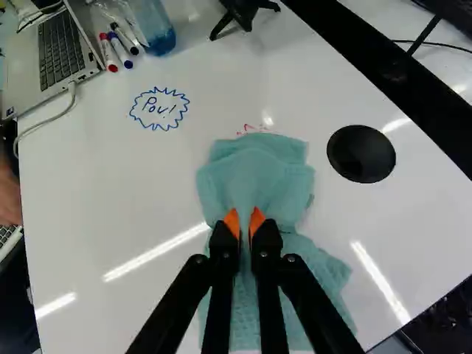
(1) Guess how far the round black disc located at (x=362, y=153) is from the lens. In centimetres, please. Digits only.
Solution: 24.5
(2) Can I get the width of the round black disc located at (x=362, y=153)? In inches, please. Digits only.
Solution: 3.6
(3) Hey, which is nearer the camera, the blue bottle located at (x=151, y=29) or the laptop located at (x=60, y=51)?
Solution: blue bottle
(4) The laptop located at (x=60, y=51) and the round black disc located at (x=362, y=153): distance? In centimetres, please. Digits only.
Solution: 63.2
